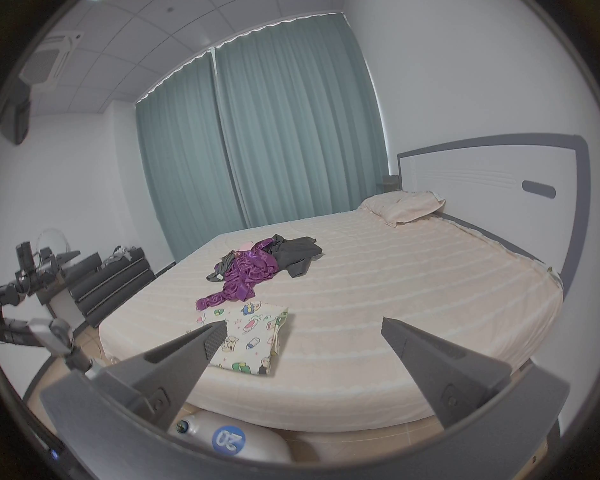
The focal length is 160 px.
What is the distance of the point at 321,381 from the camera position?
254 mm

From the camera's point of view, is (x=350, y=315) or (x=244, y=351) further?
(x=350, y=315)

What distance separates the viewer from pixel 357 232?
93.0cm

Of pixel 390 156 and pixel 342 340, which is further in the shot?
pixel 390 156

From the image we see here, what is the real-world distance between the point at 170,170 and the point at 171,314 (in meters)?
2.254

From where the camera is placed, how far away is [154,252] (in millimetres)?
2000

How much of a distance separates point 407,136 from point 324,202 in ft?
3.480

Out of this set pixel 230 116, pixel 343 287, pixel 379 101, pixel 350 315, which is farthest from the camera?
pixel 230 116

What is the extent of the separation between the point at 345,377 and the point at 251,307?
0.984ft

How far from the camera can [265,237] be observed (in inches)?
48.61

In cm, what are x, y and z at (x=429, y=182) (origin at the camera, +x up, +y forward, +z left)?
(39.1, 91.0, -88.6)

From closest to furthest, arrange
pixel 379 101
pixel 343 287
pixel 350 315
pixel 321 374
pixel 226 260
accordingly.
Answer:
pixel 321 374 < pixel 350 315 < pixel 343 287 < pixel 226 260 < pixel 379 101

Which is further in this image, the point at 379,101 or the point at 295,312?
the point at 379,101

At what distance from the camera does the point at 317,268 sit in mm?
661

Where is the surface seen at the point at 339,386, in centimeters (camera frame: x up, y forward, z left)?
(-27.1, 23.8, -7.3)

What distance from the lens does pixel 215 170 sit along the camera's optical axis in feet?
5.960

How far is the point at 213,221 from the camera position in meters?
2.086

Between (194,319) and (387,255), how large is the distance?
2.546ft

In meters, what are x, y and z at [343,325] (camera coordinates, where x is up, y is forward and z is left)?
(-0.212, 0.375, -0.108)

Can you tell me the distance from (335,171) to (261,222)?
104.0 centimetres

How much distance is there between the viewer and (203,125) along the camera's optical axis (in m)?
1.601

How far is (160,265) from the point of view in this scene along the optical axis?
6.864 ft

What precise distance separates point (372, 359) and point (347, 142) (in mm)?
1853
